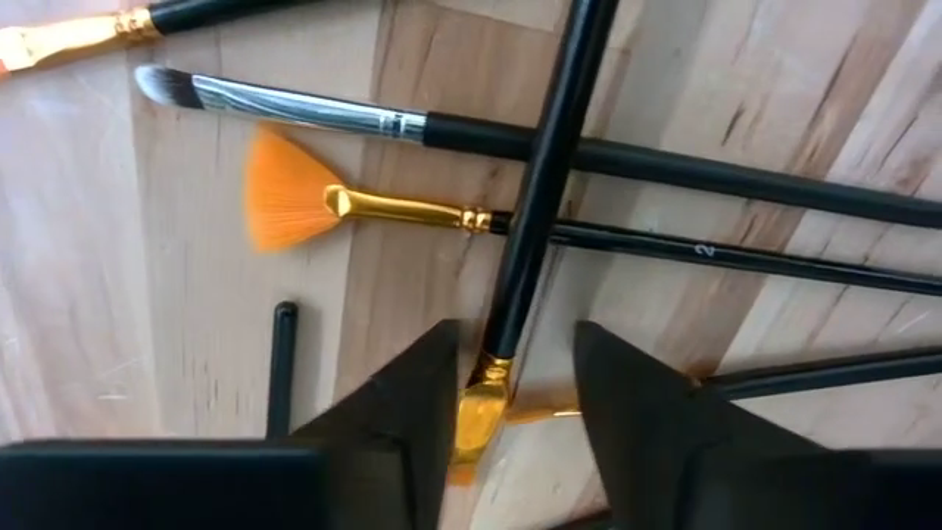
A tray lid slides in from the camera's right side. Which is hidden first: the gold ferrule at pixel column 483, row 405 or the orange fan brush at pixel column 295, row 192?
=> the gold ferrule
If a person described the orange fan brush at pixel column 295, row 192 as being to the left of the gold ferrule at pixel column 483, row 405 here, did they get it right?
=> yes
